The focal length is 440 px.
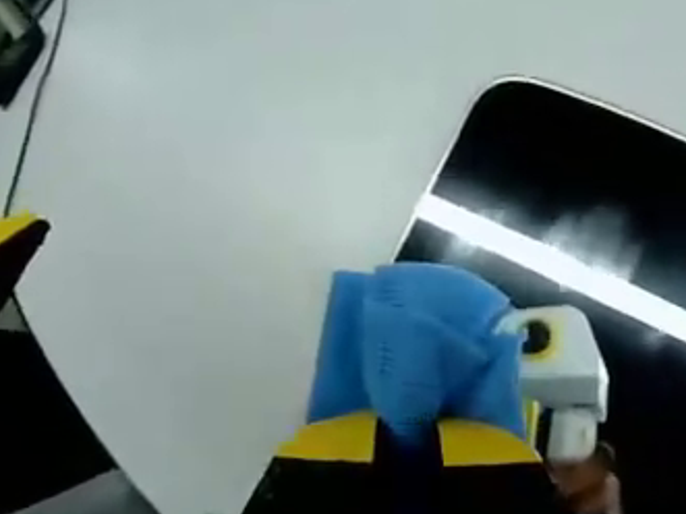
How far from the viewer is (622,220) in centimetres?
11.4

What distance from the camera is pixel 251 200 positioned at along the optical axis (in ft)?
0.588

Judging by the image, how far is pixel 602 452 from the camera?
104 mm

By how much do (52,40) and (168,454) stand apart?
429mm

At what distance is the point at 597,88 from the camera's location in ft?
0.422

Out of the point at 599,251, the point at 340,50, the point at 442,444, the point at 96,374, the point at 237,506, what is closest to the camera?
the point at 442,444

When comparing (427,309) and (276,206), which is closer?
(427,309)

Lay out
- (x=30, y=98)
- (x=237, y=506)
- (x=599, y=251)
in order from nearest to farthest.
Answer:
(x=599, y=251)
(x=237, y=506)
(x=30, y=98)

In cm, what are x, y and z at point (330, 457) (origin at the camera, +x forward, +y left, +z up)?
(8.5, 0.3, -4.2)

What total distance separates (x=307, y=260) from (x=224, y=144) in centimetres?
7.4

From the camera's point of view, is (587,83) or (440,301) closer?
(440,301)

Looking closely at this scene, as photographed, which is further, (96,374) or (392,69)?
(96,374)

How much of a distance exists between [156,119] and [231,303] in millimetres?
121

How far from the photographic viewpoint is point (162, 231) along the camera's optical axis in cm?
19.9

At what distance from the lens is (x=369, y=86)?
6.58 inches

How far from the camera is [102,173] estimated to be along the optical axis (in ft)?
0.767

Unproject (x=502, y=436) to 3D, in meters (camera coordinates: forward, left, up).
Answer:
(0.090, -0.035, -0.042)

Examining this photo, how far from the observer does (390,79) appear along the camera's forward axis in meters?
0.164

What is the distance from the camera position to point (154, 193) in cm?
20.7

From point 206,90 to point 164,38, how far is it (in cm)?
7.7

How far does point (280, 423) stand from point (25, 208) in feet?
0.909

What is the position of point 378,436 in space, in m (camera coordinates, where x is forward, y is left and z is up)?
(0.095, -0.007, -0.042)

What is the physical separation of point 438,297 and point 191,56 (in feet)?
0.664
